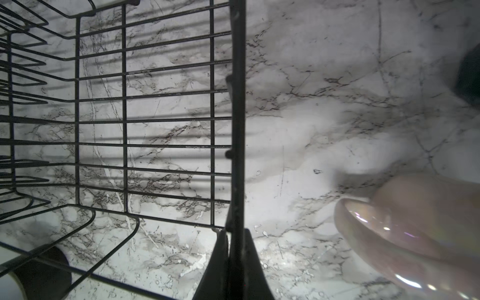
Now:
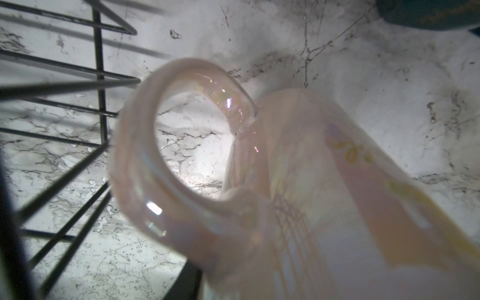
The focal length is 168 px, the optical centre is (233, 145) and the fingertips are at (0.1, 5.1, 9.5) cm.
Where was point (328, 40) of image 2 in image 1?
[441, 139]
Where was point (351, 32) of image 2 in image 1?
[460, 128]
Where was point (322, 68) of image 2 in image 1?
[447, 159]
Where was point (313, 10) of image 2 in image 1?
[418, 126]
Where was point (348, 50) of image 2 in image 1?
[464, 140]
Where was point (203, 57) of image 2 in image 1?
[341, 179]
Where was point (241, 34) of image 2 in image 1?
[366, 157]
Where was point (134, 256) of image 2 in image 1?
out of view
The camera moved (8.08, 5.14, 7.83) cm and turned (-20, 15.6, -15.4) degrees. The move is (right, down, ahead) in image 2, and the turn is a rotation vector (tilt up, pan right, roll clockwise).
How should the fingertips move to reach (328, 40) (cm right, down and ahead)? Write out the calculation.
In image 1: (441, 139)
Lens distortion: small
Without the rotation = (441, 139) rotated by (20, -15.6, 15.4) degrees = (358, 126)
Parallax in y = 126 − 40 = 86 px
Pixels from centre = 126 − 145 = -19 px
Depth = (focal length × move down − pixels from centre × move ahead) / parallax = (168 × 5.14 − (-19) × 7.83) / 86 = (863.52 − (-148.77)) / 86 = 1012.29 / 86 = 11.8 cm
Right of the camera ≈ 6.7 cm
Down from the camera ≈ -6.9 cm
Offset = (right, down, depth) − fingertips = (6.7, -6.9, 11.8) − (0.1, 5.1, 9.5) = (6.6, -12.0, 2.3) cm
Between the fingers? no
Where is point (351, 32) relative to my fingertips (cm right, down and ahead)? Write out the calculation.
In image 1: (460, 128)
Lens distortion: small
Without the rotation = (460, 128) rotated by (20, -15.6, 15.4) degrees = (373, 122)
Parallax in y = 122 − 32 = 90 px
Pixels from centre = 122 − 145 = -23 px
Depth = (focal length × move down − pixels from centre × move ahead) / parallax = (168 × 5.14 − (-23) × 7.83) / 90 = (863.52 − (-180.09)) / 90 = 1043.61 / 90 = 11.6 cm
Right of the camera ≈ 8.2 cm
Down from the camera ≈ -7.3 cm
Offset = (right, down, depth) − fingertips = (8.2, -7.3, 11.6) − (0.1, 5.1, 9.5) = (8.1, -12.4, 2.1) cm
Between the fingers? no
